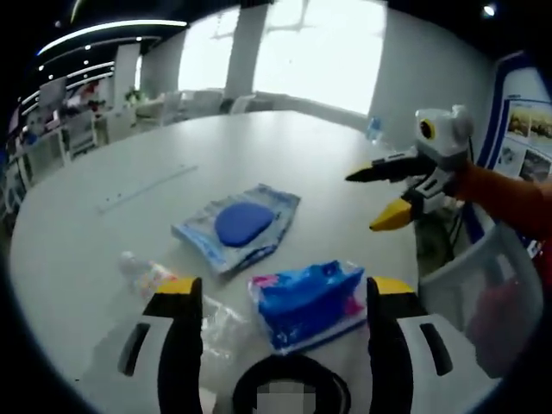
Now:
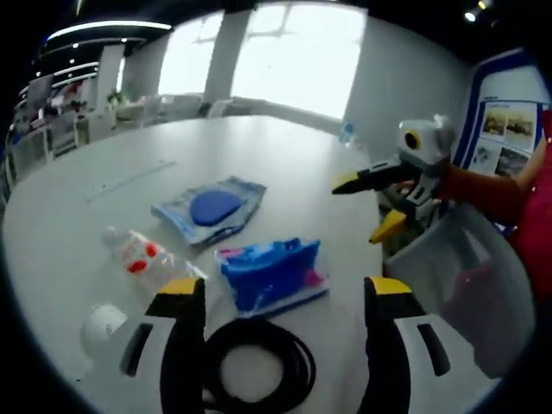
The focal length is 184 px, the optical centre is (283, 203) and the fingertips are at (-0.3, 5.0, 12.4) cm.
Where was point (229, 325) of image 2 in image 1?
[263, 361]
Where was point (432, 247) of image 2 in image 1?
[468, 271]
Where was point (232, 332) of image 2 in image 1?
[265, 368]
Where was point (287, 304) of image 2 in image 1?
[325, 337]
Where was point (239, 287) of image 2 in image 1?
[276, 325]
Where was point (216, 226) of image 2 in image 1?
[246, 247]
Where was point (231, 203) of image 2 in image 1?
[262, 217]
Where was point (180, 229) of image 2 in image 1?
[206, 255]
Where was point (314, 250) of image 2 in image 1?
[357, 279]
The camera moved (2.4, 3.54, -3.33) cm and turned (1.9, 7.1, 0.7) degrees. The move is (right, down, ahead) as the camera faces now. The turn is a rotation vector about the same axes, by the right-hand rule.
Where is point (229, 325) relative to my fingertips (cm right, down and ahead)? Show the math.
In image 1: (263, 361)
Lens distortion: too large to triangulate
Estimated depth ≈ 15.3 cm
Right of the camera ≈ -5.5 cm
Down from the camera ≈ 12.7 cm
Offset = (right, down, depth) − fingertips = (-5.5, 12.7, 15.3) − (-0.3, 5.0, 12.4) = (-5.2, 7.7, 2.9) cm
Between the fingers? no
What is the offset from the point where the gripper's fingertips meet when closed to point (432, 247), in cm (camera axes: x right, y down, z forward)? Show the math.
In image 1: (468, 271)
Lens distortion: too large to triangulate
Estimated depth ≈ 21.6 cm
Right of the camera ≈ 24.0 cm
Down from the camera ≈ 7.1 cm
Offset = (right, down, depth) − fingertips = (24.0, 7.1, 21.6) − (-0.3, 5.0, 12.4) = (24.3, 2.1, 9.2) cm
Between the fingers? no
